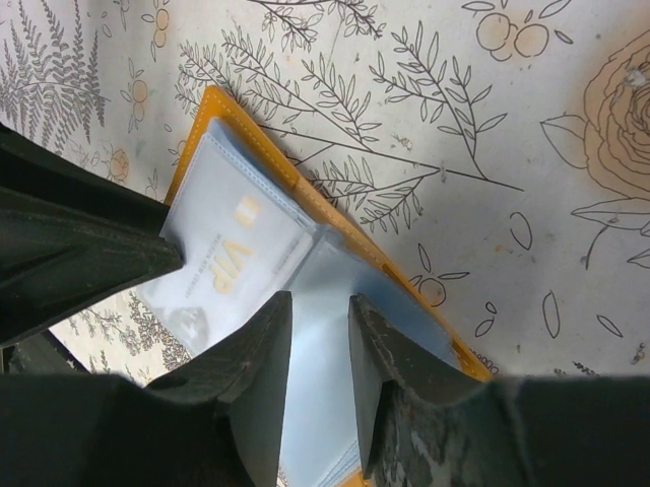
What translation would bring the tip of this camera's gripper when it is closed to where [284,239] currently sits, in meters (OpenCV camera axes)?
(-0.013, -0.021, 0.009)

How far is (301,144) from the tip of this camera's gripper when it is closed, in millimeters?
59

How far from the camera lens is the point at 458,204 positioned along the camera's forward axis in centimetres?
13.1

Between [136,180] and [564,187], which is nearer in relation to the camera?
[564,187]

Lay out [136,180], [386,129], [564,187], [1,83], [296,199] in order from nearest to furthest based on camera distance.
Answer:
[564,187]
[386,129]
[296,199]
[136,180]
[1,83]

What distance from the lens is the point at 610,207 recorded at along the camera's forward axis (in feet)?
0.358

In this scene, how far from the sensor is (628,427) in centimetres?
3.1

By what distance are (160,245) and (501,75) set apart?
0.444ft

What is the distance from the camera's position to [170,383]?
0.072 metres

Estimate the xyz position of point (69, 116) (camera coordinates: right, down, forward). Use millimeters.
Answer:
(-154, -77, 262)

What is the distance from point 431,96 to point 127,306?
0.688 feet

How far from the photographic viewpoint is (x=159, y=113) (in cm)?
21.0

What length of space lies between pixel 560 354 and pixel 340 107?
4.03 inches

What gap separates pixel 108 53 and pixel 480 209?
0.682ft

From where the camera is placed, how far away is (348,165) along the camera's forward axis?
0.152 meters

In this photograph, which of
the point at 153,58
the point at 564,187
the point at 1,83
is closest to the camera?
the point at 564,187

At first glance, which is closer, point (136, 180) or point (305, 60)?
point (305, 60)

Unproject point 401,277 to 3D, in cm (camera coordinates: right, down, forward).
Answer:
(2.5, 1.1, 14.7)

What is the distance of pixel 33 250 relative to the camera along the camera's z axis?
160 mm

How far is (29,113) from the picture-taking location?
11.58 inches

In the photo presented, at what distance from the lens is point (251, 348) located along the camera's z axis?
0.305ft

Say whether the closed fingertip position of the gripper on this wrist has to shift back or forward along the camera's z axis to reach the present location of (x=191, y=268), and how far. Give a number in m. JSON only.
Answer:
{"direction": "forward", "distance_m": 0.036}

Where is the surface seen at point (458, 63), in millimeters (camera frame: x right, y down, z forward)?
(38, -51, 125)

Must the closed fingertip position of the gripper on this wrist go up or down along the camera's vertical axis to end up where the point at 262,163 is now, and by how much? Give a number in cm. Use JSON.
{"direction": "up", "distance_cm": 5.0}

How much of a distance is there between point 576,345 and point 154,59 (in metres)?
0.207

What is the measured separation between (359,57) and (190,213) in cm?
9.0
